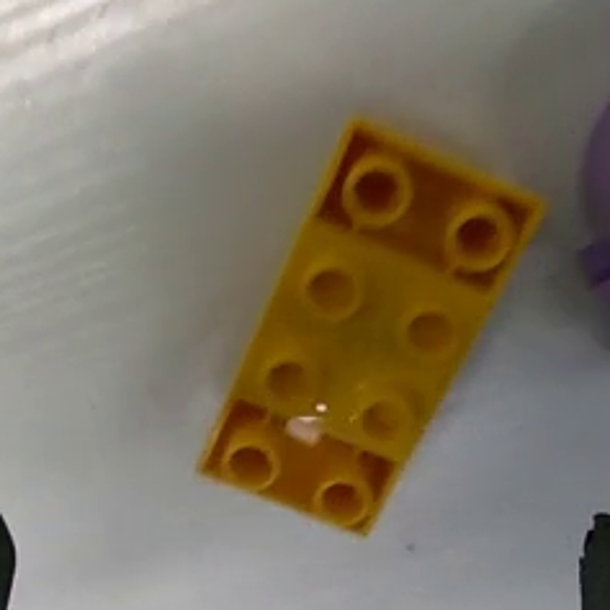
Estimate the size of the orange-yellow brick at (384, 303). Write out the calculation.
Actual size ≈ 6.1 cm
Edges: (291, 506), (450, 160)
Size in pixels = √((450 − 291)² + (506 − 160)²) = 381 px
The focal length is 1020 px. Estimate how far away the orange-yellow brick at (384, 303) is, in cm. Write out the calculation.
Depth = focal length × actual size / size in pixels = 1020 × 6.1 / 381 = 16.3 cm
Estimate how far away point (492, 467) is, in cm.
18.6
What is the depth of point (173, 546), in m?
0.196
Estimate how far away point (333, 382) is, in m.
0.159
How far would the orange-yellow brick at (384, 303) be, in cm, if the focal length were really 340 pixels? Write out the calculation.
Depth = focal length × actual size / size in pixels = 340 × 6.1 / 381 = 5.4 cm
